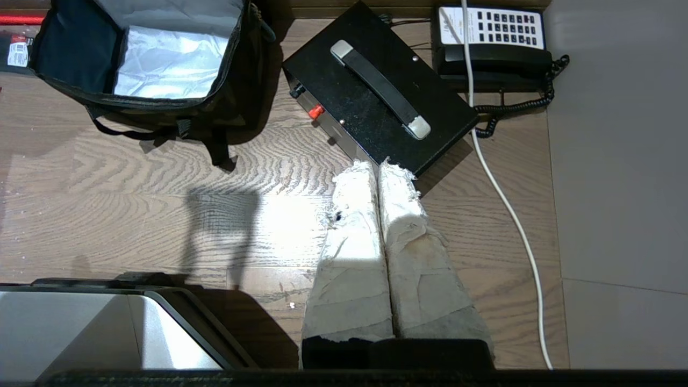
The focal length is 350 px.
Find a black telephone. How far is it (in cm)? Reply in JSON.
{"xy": [509, 54], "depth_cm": 61.5}
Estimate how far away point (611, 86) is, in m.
0.52
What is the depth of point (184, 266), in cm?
63.5
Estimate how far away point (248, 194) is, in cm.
65.8
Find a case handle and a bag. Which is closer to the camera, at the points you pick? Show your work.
Case handle: pixel (347, 55), depth ≈ 53.1 cm
Bag: pixel (153, 61), depth ≈ 69.7 cm
Depths: 53.1 < 69.7
Answer: case handle
